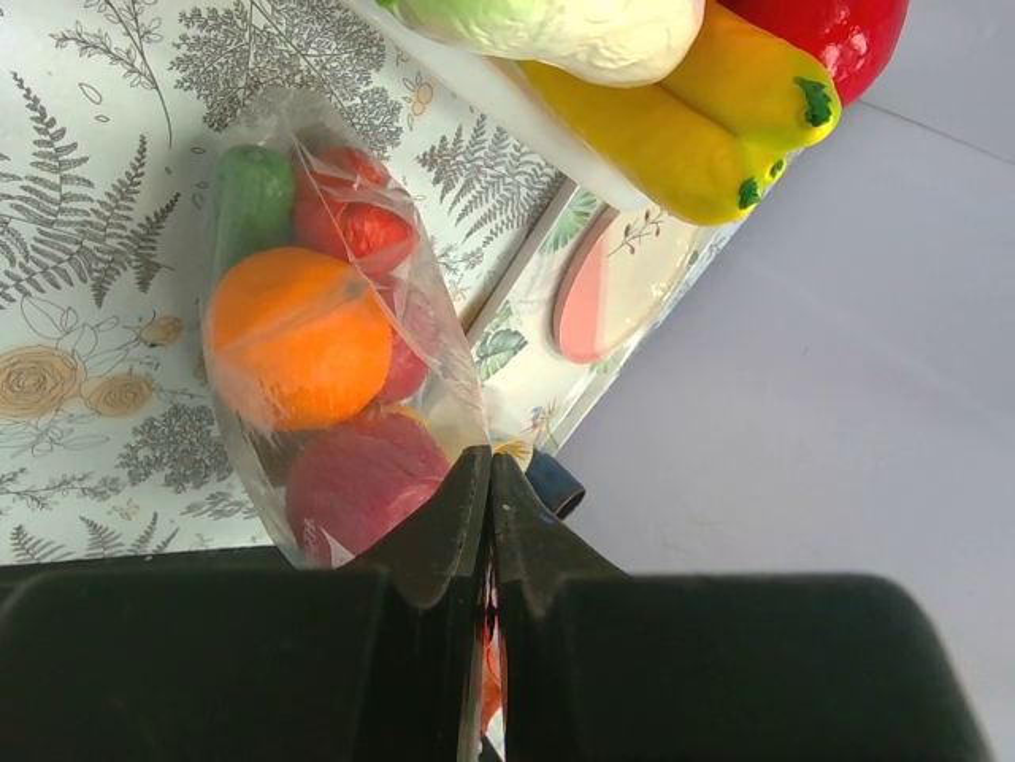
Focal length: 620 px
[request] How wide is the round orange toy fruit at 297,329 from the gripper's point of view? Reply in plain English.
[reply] 6.8 cm wide.
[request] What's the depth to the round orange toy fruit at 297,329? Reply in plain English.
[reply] The round orange toy fruit at 297,329 sits about 21.1 cm away.
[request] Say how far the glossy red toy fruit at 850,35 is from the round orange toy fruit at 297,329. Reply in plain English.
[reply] roughly 24.2 cm
